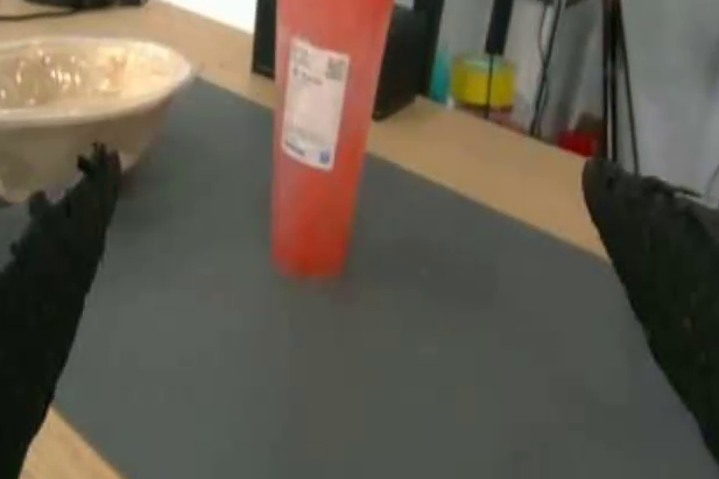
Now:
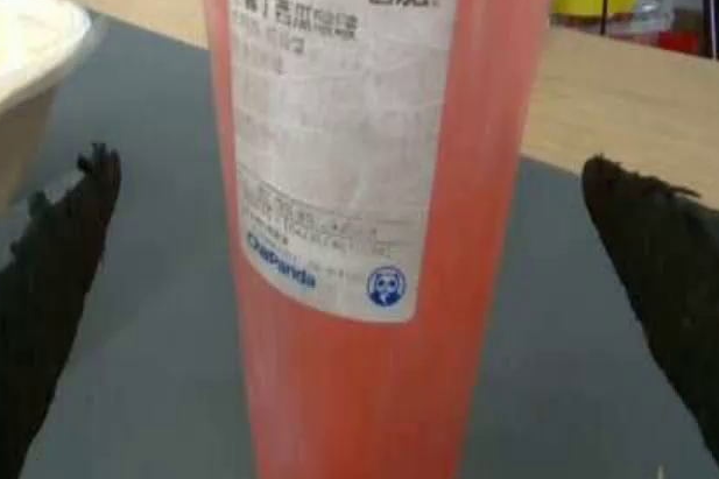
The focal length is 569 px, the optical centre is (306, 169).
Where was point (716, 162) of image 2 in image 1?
[494, 183]
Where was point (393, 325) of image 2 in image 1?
[320, 173]
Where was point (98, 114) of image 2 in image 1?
[168, 114]
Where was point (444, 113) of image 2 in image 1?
[336, 111]
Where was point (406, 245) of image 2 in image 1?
[325, 147]
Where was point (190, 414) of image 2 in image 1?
[237, 231]
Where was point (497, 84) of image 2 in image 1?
[351, 106]
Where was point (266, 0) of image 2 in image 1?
[294, 77]
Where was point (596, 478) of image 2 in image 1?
[393, 268]
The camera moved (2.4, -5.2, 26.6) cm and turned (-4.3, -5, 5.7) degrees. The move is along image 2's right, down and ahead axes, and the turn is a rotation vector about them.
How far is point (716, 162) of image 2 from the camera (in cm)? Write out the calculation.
In image 1: (494, 183)
Lens distortion: small
Without the rotation = (494, 183) rotated by (4.3, 5, -5.7) degrees = (550, 118)
Disparity in x = 550 - 716 = -166 px
Pixels from centre = 550 - 306 = 244 px
Depth = (focal length · move right - pixels from centre · move ahead) / disparity = (569 · 2.4 - 244 · 26.6) / (-166) = (1365.6 - 6490.4) / (-166) = -5124.8 / (-166) = 30.9 cm
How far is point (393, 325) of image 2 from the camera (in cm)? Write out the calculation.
In image 1: (320, 173)
Lens distortion: small, but non-square pixels can throw off triangulation
Depth by eye ≈ 10.9 cm
